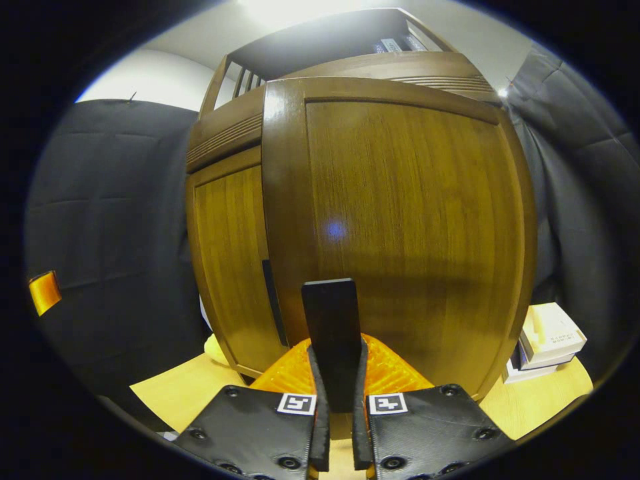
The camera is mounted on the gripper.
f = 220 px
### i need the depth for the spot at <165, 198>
About 79.3cm from the camera.

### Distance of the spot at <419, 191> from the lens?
The camera is 18.7cm from the spot at <419, 191>.

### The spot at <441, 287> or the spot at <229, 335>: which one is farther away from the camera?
Looks like the spot at <229, 335>.

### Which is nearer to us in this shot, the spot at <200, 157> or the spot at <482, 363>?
The spot at <482, 363> is nearer the lens.

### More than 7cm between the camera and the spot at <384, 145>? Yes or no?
Yes.

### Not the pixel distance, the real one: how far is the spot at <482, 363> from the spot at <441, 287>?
Looks like 17.7cm.

